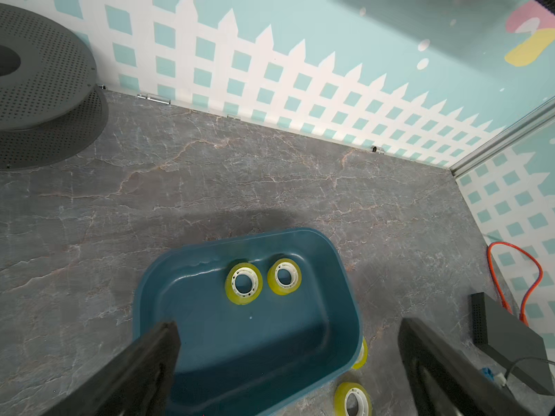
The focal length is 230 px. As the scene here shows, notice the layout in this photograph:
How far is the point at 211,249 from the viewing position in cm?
27.8

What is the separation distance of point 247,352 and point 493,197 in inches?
30.58

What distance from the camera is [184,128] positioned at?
0.41 m

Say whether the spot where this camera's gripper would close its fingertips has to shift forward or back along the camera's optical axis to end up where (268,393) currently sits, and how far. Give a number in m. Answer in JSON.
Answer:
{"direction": "forward", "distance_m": 0.158}

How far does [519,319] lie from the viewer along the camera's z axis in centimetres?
46.8

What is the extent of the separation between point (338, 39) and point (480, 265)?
0.57 metres

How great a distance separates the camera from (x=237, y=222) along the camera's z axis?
14.40 inches

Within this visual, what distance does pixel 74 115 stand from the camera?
0.34 m

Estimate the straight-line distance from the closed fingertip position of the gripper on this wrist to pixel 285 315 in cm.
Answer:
25.0

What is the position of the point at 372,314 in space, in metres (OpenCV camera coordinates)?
(0.157, 0.164, 0.382)

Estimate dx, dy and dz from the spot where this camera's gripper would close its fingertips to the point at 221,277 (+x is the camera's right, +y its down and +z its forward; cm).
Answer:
(-7.8, 3.9, 22.2)

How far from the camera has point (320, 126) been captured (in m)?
0.54

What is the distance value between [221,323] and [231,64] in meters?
0.39

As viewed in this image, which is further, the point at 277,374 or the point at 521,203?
the point at 521,203

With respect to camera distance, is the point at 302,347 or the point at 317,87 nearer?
the point at 302,347

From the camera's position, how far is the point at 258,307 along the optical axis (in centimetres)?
32.0

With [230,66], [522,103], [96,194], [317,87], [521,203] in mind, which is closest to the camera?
[96,194]

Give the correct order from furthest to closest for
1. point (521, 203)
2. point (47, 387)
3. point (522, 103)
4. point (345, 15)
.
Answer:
point (521, 203)
point (522, 103)
point (345, 15)
point (47, 387)

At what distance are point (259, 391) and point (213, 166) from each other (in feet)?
0.99

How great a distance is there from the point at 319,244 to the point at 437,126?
485mm

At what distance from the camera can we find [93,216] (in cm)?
29.9

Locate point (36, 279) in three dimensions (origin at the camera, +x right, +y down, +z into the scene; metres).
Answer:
(-0.255, 0.071, 0.256)

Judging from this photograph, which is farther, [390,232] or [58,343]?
[390,232]

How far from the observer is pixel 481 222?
2.221 ft

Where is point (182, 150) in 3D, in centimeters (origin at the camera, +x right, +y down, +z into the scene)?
(-15.6, -9.0, 38.5)

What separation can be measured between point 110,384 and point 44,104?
0.34 m

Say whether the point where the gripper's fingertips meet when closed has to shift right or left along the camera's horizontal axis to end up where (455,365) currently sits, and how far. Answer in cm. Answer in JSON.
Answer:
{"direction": "right", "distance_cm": 4.8}
